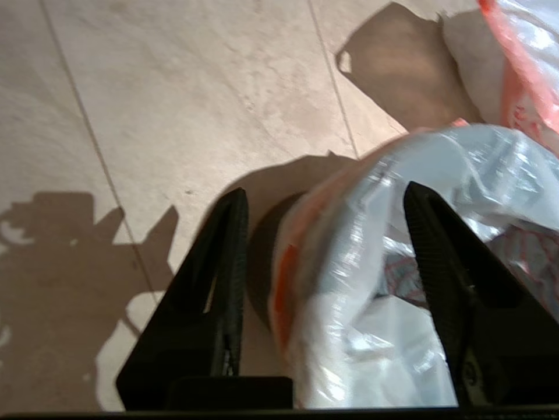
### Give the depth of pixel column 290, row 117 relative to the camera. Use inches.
18.9 in

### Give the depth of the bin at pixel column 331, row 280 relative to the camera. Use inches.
7.7 in

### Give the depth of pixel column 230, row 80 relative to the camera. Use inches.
18.0 in

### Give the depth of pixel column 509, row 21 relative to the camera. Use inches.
12.5 in

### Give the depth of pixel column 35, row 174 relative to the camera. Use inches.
15.3 in

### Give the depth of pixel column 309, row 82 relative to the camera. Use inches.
19.2 in

